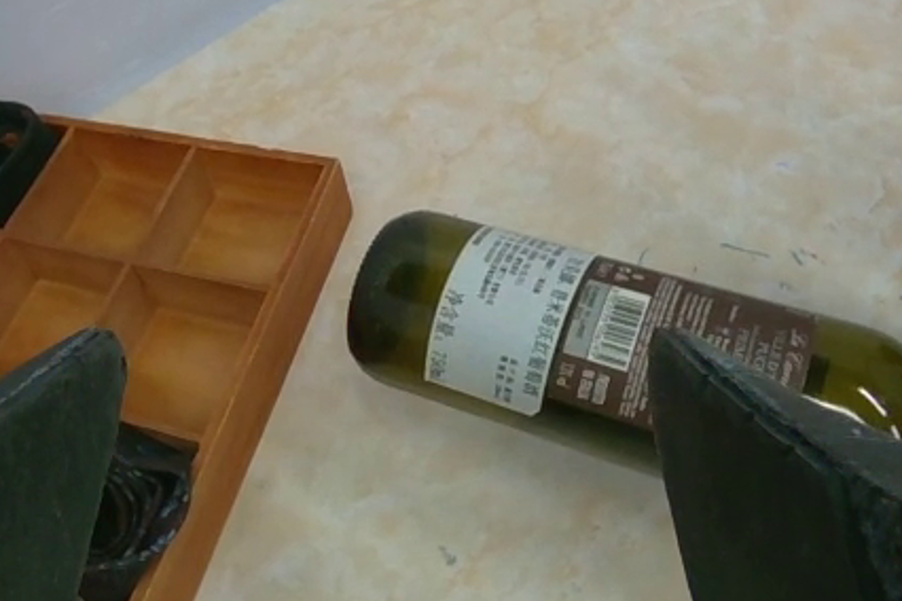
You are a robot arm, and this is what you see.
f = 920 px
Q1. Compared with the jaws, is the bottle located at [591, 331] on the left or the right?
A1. right

